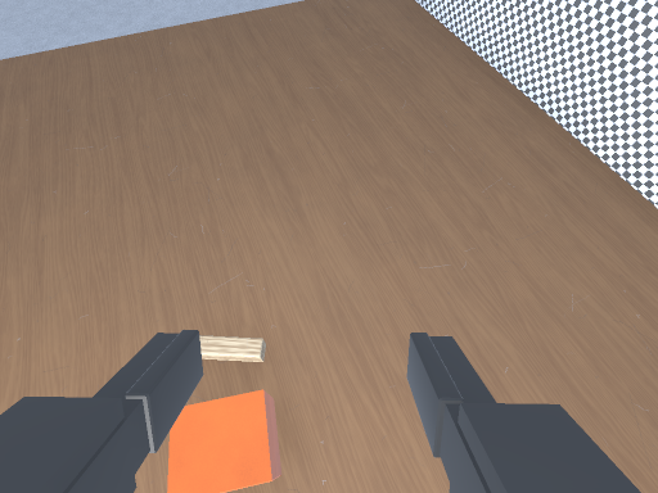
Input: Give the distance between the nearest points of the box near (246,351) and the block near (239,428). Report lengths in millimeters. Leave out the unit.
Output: 31
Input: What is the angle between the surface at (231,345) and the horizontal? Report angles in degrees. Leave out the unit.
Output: 0
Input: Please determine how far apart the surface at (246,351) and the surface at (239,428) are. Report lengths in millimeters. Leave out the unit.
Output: 69
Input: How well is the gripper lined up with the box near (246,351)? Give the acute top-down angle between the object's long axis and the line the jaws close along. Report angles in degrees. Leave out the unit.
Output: 2
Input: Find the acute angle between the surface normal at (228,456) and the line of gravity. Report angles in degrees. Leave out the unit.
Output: 0
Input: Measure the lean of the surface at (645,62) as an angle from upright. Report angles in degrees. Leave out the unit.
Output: 0
